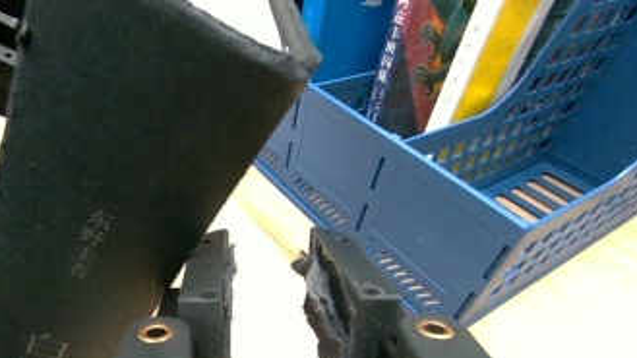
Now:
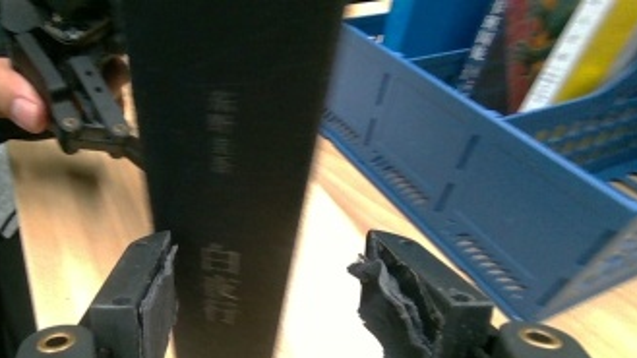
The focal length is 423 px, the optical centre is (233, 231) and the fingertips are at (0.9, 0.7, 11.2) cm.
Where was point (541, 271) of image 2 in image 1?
[451, 287]
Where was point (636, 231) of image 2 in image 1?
[528, 246]
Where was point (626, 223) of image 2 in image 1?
[519, 239]
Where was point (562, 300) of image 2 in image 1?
[473, 312]
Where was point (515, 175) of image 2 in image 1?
[420, 194]
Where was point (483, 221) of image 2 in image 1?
[397, 240]
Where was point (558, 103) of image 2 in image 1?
[455, 122]
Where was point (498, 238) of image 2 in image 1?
[412, 256]
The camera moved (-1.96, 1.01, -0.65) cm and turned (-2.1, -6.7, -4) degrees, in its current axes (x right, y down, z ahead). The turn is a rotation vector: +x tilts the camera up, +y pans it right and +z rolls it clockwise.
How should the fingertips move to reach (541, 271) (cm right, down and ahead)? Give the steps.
Same point in image 1: (451, 287)
Lens distortion: small
Corrected for the turn = (451, 287) rotated by (2.1, 6.7, 4) degrees = (512, 293)
Disparity in x = 512 - 541 = -29 px
Pixels from centre = 512 - 233 = 279 px
Depth = (focal length * move right - pixels from centre * move ahead) / disparity = (423 * (-1.96) - 279 * (-0.65)) / (-29) = (-829.08 - (-181.35)) / (-29) = -647.73 / (-29) = 22.3 cm
Right of the camera ~ 16.4 cm
Down from the camera ~ 2.1 cm
From the fingertips = (right, down, depth) - fingertips = (16.4, 2.1, 22.3) - (0.9, 0.7, 11.2) = (15.5, 1.4, 11.1) cm
Between the fingers? no
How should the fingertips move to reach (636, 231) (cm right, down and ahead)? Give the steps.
Same point in image 1: (528, 246)
Lens distortion: small
Corrected for the turn = (528, 246) rotated by (2.1, 6.7, 4) degrees = (606, 256)
Disparity in x = 606 - 636 = -30 px
Pixels from centre = 606 - 233 = 373 px
Depth = (focal length * move right - pixels from centre * move ahead) / disparity = (423 * (-1.96) - 373 * (-0.65)) / (-30) = (-829.08 - (-242.45)) / (-30) = -586.63 / (-30) = 19.6 cm
Right of the camera ~ 18.9 cm
Down from the camera ~ 0.0 cm
From the fingertips = (right, down, depth) - fingertips = (18.9, 0.0, 19.6) - (0.9, 0.7, 11.2) = (18.0, -0.7, 8.4) cm
Between the fingers? no
